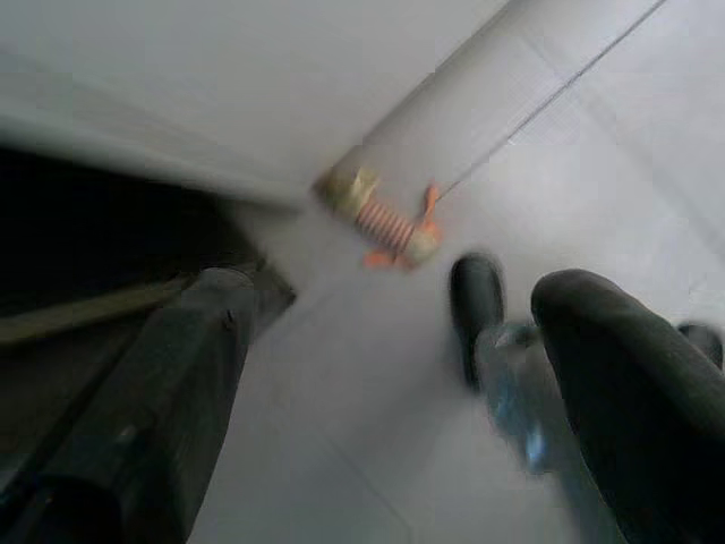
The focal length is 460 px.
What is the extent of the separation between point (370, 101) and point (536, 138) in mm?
244

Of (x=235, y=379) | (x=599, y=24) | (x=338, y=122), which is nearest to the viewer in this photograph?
(x=235, y=379)

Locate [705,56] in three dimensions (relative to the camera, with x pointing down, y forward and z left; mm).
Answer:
(-271, 581, -428)

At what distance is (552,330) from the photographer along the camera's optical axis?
0.098 metres

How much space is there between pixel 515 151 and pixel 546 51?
0.135 m

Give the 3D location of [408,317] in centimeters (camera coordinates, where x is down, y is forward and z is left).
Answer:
(6.5, 63.7, -5.8)

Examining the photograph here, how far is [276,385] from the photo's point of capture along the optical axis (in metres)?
0.663

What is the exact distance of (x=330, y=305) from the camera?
64.7 cm

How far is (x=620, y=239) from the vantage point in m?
0.604

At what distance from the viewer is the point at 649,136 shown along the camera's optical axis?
1.948 ft

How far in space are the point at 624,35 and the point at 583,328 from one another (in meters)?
0.666

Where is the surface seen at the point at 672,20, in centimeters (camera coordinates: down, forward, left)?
(-31.7, 58.4, -38.8)

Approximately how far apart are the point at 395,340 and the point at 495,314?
0.455ft

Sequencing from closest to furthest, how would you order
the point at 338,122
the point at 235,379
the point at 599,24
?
the point at 235,379 → the point at 338,122 → the point at 599,24

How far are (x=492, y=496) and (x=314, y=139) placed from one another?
525mm

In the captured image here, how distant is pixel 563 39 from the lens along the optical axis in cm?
60.0

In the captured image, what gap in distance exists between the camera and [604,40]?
0.594m

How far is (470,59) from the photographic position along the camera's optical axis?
2.013 feet

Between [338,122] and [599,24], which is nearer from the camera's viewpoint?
[338,122]

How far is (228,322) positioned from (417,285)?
0.562 m

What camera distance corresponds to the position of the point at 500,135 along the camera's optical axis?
2.017 feet

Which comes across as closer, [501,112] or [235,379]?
[235,379]

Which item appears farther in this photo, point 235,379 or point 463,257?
point 463,257
